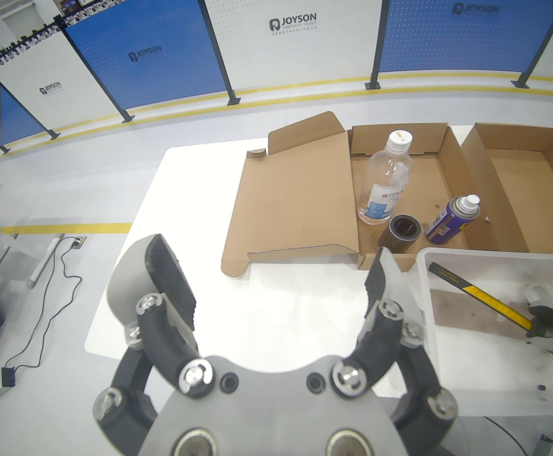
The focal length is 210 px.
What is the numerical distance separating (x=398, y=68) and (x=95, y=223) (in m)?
3.12

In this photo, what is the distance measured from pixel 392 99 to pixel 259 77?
134.1cm

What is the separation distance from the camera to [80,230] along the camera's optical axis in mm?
1704

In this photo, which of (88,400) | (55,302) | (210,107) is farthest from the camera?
(210,107)

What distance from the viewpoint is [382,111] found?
70.02 inches

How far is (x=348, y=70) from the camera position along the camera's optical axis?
1.96 m

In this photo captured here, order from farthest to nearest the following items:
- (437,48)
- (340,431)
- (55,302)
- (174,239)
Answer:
1. (437,48)
2. (55,302)
3. (174,239)
4. (340,431)

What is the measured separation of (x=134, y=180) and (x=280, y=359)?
2.17 m

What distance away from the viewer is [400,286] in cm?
9.6

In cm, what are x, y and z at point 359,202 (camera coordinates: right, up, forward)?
(17.5, 7.1, 41.6)

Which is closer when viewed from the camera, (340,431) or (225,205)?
(340,431)

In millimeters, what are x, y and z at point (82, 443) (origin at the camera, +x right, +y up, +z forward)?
(-992, -1071, 916)

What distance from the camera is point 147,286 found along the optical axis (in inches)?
3.55

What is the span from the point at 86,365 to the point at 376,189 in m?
1.71

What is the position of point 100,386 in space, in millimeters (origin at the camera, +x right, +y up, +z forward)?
(-957, -824, 1054)

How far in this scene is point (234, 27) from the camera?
1.74 meters

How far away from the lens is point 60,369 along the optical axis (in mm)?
1133

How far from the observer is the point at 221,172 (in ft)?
1.86

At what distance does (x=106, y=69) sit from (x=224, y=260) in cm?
305.3

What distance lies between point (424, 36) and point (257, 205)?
2.42 m

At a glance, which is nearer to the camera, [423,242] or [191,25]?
[423,242]

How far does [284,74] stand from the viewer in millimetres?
2066

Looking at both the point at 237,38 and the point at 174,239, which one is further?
the point at 237,38
